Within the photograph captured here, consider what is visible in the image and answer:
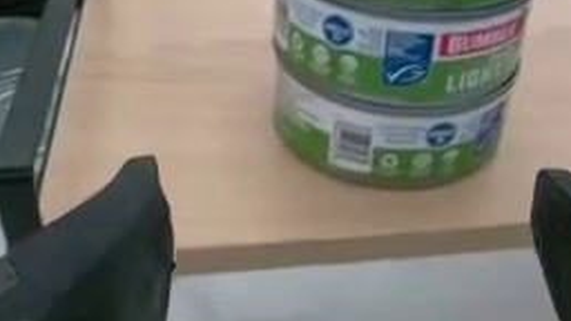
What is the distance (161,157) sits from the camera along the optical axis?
0.254 m

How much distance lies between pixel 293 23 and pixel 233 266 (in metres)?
0.077

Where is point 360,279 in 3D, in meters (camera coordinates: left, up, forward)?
(-0.042, -0.065, 0.413)

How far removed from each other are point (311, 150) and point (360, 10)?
0.059 metres

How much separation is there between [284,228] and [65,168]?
0.079 m

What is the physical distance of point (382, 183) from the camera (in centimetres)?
23.9

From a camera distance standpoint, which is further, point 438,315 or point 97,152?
point 438,315

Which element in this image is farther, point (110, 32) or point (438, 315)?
point (438, 315)

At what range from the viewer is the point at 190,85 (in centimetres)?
28.6

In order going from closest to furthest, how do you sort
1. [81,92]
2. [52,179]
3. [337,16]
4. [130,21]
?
[337,16] < [52,179] < [81,92] < [130,21]

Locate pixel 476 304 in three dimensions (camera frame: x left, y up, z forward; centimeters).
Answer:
(-10.3, -7.6, 40.0)

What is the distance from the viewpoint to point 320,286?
40.8 cm

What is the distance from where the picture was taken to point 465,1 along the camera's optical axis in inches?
7.70

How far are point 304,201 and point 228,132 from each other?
0.045 metres

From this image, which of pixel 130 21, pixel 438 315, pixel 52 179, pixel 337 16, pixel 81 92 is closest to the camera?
pixel 337 16

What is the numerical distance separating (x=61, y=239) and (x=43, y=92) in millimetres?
151

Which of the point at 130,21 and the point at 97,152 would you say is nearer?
the point at 97,152

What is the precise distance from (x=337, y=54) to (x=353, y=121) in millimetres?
23

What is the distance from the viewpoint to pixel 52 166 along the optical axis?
0.248 meters

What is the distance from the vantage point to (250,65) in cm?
29.8

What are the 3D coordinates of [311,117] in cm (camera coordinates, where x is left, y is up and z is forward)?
(-0.8, 1.5, 23.6)

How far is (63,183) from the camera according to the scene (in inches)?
9.50

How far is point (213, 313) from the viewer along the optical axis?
0.394 metres
